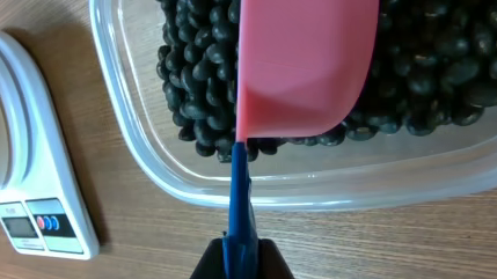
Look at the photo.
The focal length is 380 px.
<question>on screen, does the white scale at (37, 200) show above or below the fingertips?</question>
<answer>above</answer>
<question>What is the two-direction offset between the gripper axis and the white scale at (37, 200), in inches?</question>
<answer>7 to the left and 5 down</answer>
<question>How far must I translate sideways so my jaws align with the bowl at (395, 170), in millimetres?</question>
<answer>43 to the right</answer>
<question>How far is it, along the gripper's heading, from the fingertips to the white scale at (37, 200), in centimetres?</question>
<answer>20</answer>
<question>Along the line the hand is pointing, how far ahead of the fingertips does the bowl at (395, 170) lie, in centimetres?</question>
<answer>2</answer>
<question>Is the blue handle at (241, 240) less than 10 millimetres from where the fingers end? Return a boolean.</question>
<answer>false</answer>
